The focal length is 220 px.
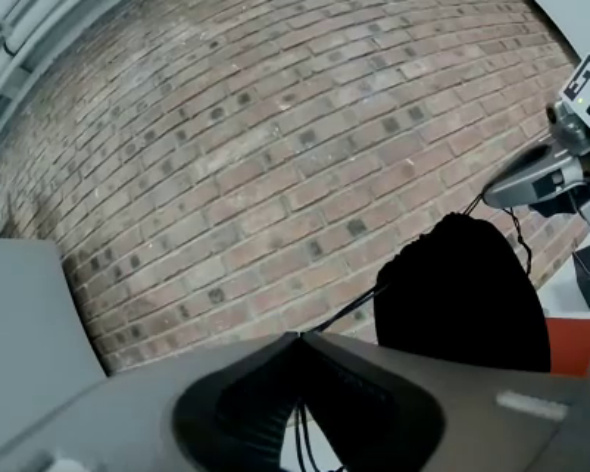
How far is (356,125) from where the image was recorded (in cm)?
47.9

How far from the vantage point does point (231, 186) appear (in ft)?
1.63

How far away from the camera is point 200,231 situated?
1.651 feet

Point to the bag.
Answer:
[461, 297]

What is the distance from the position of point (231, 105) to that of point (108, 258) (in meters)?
0.55

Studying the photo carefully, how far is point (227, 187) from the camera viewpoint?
498 millimetres

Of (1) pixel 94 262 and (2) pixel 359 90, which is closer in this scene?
(2) pixel 359 90

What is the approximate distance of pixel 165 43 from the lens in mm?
512

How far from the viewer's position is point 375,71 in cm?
47.2

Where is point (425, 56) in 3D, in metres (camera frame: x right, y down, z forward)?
(0.368, -0.499, 0.459)

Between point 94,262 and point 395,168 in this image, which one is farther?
point 94,262

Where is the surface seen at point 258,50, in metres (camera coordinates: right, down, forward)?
(-0.101, -0.505, 0.491)

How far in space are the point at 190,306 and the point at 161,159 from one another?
1.267 ft

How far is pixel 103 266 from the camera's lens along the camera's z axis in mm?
527

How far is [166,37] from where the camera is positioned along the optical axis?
0.51m

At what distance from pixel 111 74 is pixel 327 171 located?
82.5 centimetres

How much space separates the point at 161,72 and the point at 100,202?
0.43 meters
